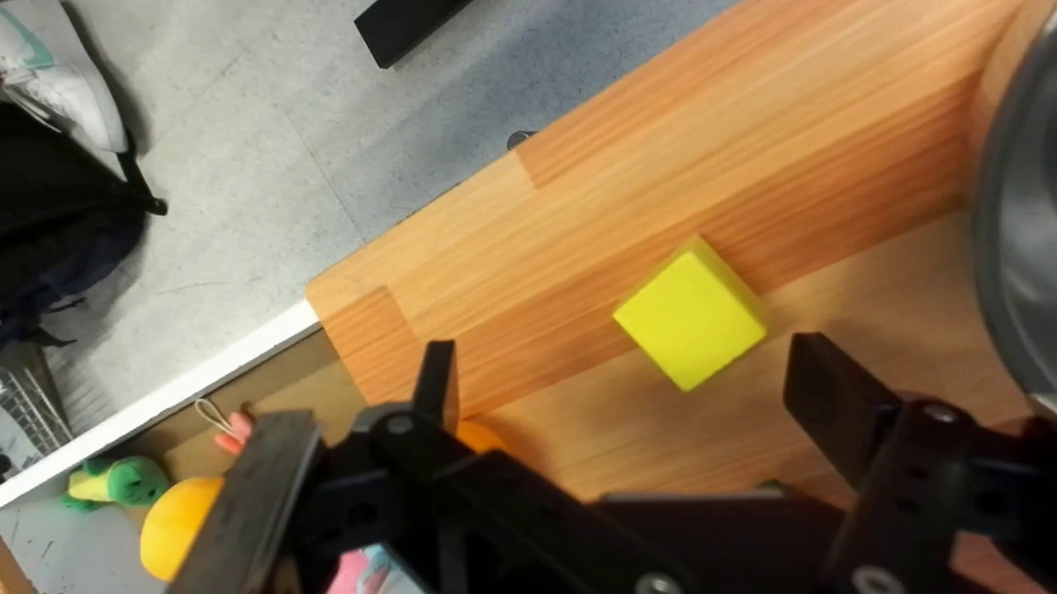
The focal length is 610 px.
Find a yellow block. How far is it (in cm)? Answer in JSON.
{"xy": [692, 320], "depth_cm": 15.7}
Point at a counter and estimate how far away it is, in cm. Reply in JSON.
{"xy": [578, 247], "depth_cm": 19.0}
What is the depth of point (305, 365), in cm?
35.6
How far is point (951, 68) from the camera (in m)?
0.146
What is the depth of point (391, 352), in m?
0.226
